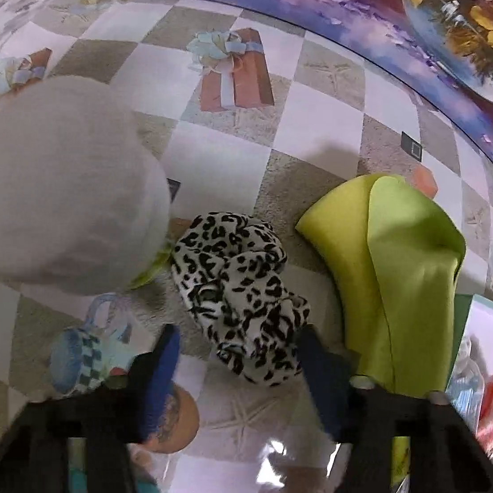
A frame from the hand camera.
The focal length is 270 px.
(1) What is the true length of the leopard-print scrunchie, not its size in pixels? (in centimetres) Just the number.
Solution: 9.4
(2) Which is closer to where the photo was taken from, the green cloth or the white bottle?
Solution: white bottle
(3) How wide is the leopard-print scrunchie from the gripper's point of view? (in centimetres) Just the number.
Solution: 4.6
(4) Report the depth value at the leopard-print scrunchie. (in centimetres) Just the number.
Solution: 11.4
